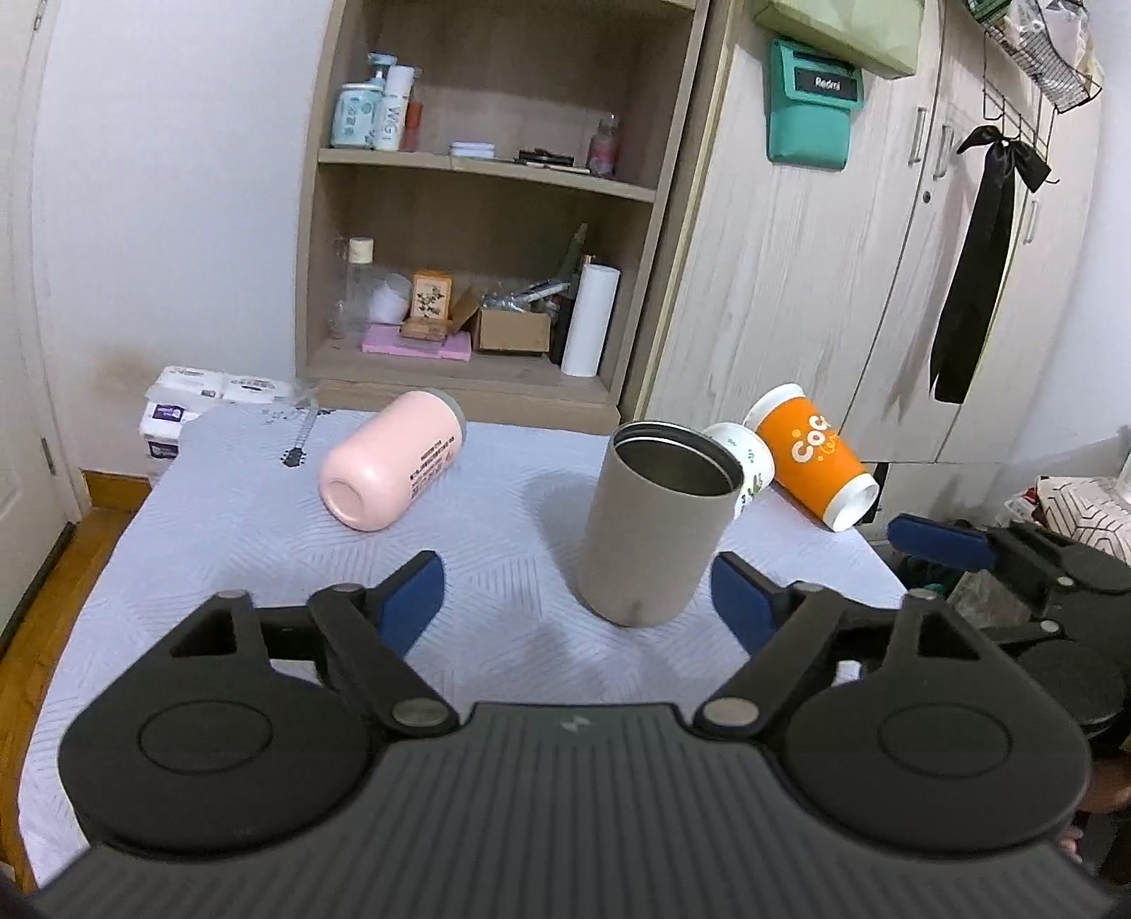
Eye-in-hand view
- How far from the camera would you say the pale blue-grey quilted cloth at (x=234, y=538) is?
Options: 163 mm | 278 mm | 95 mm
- 278 mm
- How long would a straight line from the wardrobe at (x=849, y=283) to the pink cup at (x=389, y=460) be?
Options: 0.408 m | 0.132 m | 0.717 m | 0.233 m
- 0.717 m
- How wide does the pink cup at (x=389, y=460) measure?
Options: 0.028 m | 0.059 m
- 0.059 m
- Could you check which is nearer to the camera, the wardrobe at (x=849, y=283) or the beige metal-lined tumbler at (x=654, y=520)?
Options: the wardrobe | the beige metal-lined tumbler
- the beige metal-lined tumbler
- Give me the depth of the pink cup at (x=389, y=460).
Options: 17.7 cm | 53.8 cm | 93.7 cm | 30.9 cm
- 30.9 cm
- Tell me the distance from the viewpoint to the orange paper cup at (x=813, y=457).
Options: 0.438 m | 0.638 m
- 0.438 m
